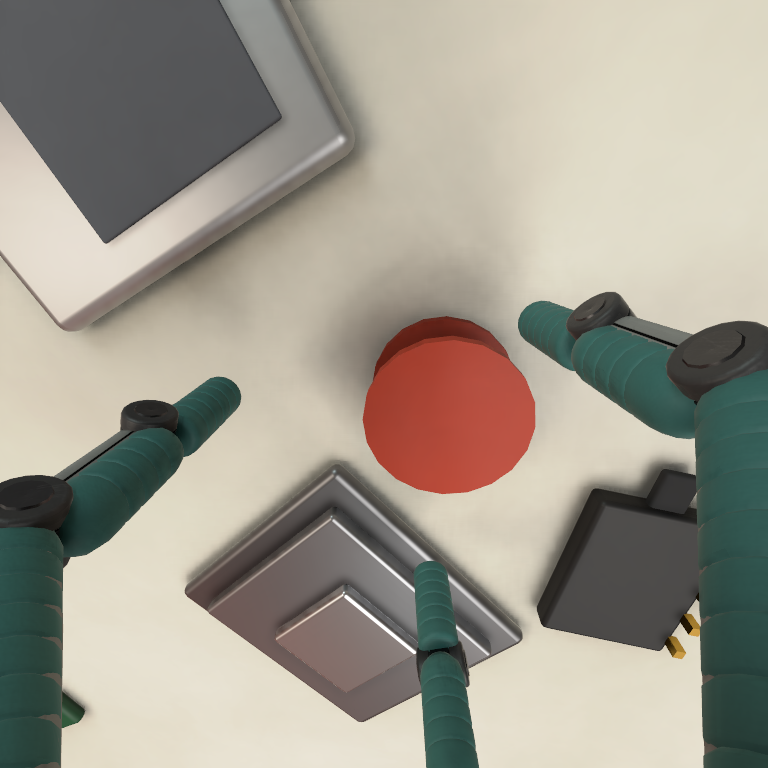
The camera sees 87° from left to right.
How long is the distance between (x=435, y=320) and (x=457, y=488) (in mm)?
72

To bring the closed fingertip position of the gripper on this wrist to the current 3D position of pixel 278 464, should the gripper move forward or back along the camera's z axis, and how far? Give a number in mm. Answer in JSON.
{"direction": "forward", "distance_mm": 50}

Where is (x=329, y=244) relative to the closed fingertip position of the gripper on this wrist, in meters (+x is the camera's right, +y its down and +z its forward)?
(-0.028, -0.083, 0.006)

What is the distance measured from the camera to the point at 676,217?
15.7 centimetres

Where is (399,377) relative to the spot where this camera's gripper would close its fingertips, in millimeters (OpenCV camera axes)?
(1, -26, -17)

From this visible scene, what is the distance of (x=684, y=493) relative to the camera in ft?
0.627

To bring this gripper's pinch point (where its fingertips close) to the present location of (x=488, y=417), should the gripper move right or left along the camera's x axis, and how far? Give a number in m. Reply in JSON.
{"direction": "right", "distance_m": 0.035}

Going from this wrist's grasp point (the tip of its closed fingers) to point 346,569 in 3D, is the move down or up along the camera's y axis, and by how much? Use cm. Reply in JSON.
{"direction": "down", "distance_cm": 7.5}

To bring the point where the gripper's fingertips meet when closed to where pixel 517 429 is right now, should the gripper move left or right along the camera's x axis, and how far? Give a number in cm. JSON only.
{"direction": "right", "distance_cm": 4.6}

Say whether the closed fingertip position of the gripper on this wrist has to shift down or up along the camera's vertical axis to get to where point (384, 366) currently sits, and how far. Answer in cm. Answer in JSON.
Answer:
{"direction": "up", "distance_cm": 3.0}

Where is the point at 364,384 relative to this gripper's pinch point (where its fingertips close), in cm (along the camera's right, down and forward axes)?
(-1.4, -2.3, 2.9)

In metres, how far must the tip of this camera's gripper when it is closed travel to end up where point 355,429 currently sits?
0.043

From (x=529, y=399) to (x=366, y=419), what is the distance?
0.062 metres

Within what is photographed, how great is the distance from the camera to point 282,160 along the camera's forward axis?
14.9cm

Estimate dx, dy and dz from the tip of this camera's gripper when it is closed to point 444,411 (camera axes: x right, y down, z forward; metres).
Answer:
(0.018, -0.013, -0.013)

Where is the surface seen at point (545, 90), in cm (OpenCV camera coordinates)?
(5.9, -10.7, 14.6)

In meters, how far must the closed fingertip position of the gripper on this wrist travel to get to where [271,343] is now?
0.076

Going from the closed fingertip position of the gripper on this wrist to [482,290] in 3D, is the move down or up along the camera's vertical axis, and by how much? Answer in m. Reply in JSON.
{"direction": "up", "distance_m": 0.064}

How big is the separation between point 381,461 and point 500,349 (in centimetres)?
7.1

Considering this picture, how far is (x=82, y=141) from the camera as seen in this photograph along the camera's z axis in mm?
151
